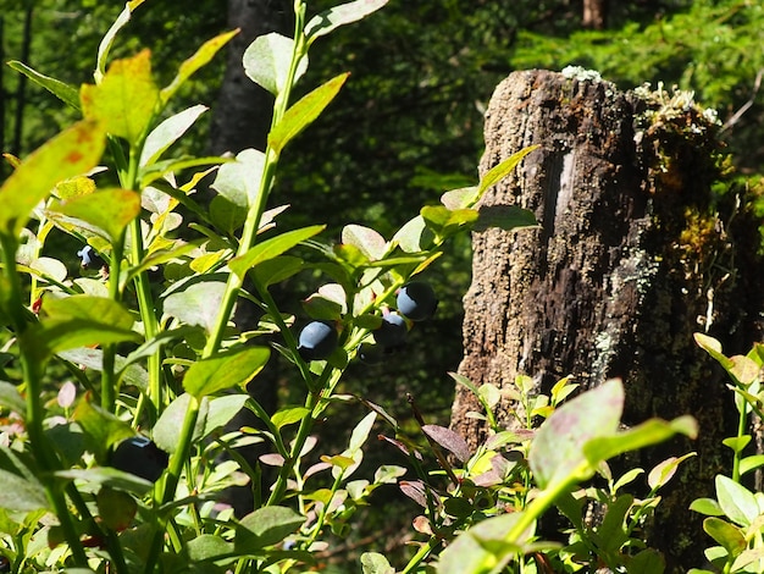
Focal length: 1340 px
**Question:** What width must the gripper clear to close on the green stem seen at (111,348)?
**Answer:** The real-world width of the green stem seen at (111,348) is close to 2 millimetres.

**Question:** For a two-finger grasp, how wide is the yellowing leaf seen at (123,98)?
**Answer:** The yellowing leaf seen at (123,98) has a width of 11 millimetres.

**Question:** Nearer to camera: the ripe blueberry seen at (139,458), or the green leaf seen at (637,439)?
**Answer:** Of the ripe blueberry seen at (139,458) and the green leaf seen at (637,439), the one in front from the camera's view is the green leaf.

